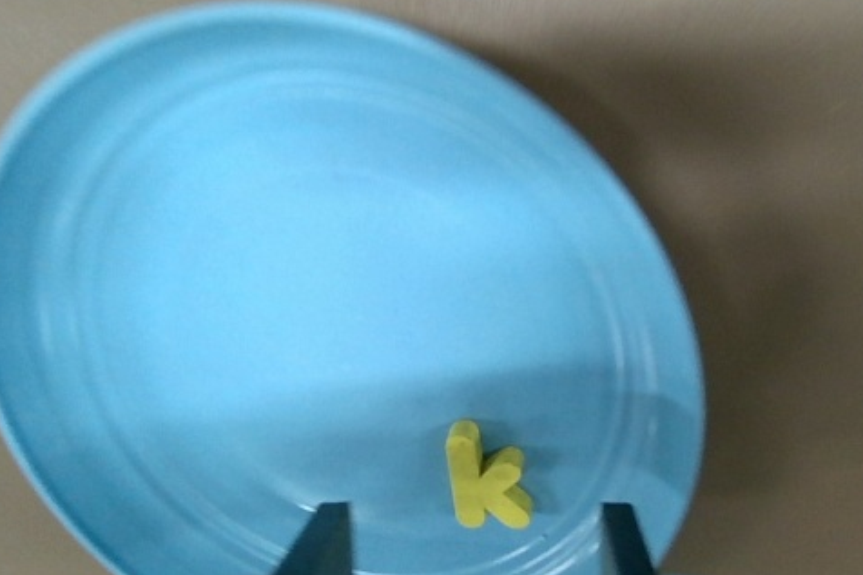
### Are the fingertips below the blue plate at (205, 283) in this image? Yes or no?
Yes

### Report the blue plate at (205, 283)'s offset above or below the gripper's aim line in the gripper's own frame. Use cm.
5.6 centimetres up

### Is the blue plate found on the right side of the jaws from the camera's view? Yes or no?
No

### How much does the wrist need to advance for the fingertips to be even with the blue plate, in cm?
~3.4 centimetres

